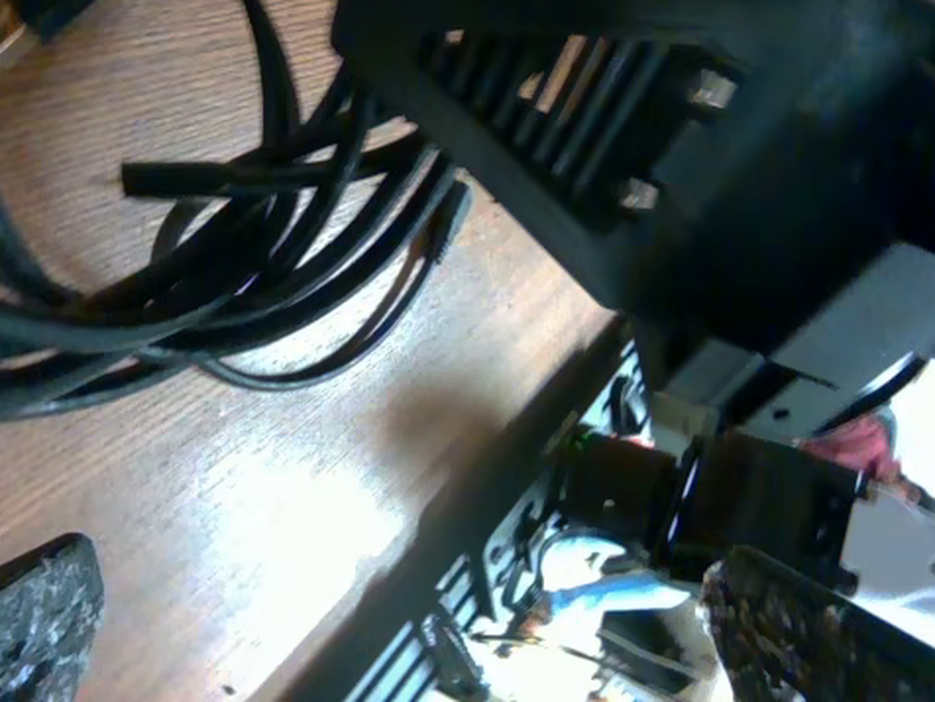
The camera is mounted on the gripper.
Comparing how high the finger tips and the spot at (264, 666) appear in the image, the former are higher.
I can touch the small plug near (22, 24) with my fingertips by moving 96 mm to the left, 76 mm up and 101 mm forward.
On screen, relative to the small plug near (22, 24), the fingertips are lower.
